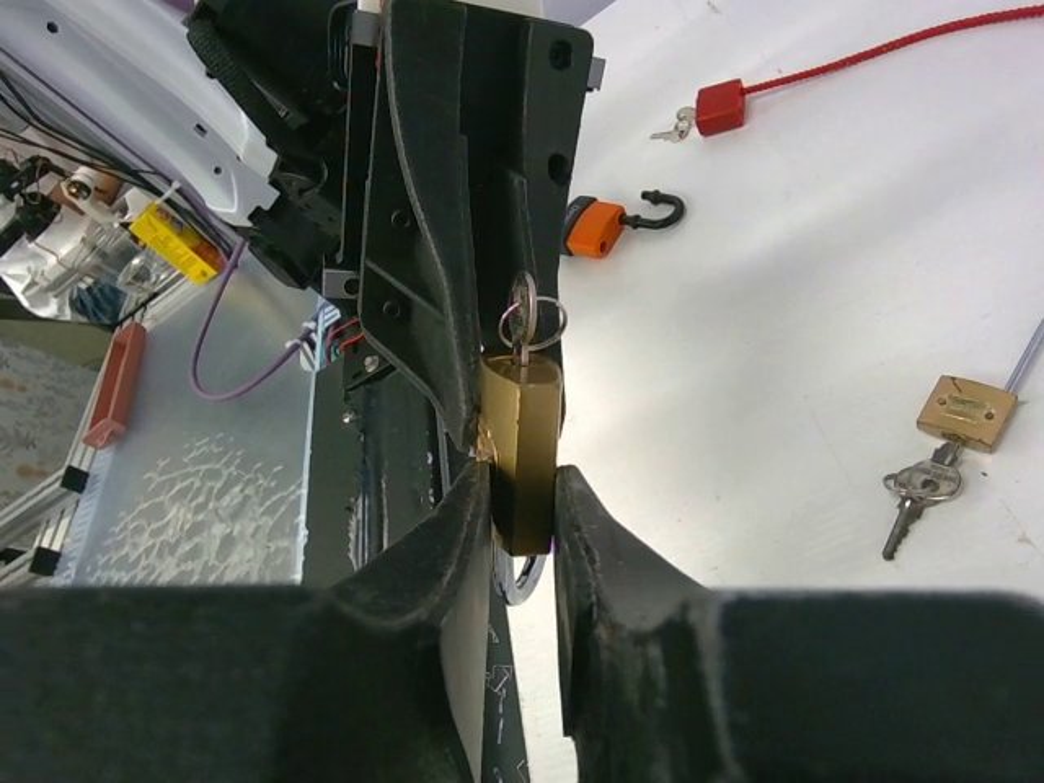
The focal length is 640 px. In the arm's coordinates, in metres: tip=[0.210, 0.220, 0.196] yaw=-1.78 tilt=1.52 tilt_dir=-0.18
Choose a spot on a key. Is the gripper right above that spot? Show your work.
Key: at (687, 115)
Going straight down, the gripper lands at: (751, 658)
Offset right in the image: about 0.036 m (measured in the arm's xy plane; from this camera angle, the point appears left of the landing spot)
Offset up in the image: about 0.374 m
Image right, in the arm's axes = (cos(yaw), sin(yaw)) = (cos(-1.78), sin(-1.78)) = (-0.208, -0.978)
Image up, in the arm's axes = (-sin(yaw), cos(yaw)) = (0.978, -0.208)
Move = offset right * image right + offset up * image up = 0.036 * (-0.208, -0.978) + 0.374 * (0.978, -0.208) = (0.358, -0.113) m
Target = tip + move = (0.210, 0.220) + (0.358, -0.113) = (0.568, 0.107) m
Length of the move = sqrt(0.358^2 + (-0.113)^2) = 0.375 m
Lined up (within 0.02 m)? 0.375 >= 0.02, so no
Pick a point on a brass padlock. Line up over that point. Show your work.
Brass padlock: at (519, 420)
Going straight down, the gripper lands at: (751, 658)
Offset right in the image: about 0.011 m (measured in the arm's xy plane; from this camera angle, the point appears left of the landing spot)
Offset up in the image: about 0.002 m
Image right, in the arm's axes = (cos(yaw), sin(yaw)) = (cos(-1.78), sin(-1.78)) = (-0.208, -0.978)
Image up, in the arm's axes = (-sin(yaw), cos(yaw)) = (0.978, -0.208)
Move = offset right * image right + offset up * image up = 0.011 * (-0.208, -0.978) + 0.002 * (0.978, -0.208) = (0.000, -0.011) m
Target = tip + move = (0.210, 0.220) + (0.000, -0.011) = (0.210, 0.209) m
Length of the move = sqrt(0.000^2 + (-0.011)^2) = 0.011 m
Lined up before the move (within 0.02 m)? 0.011 < 0.02, so yes
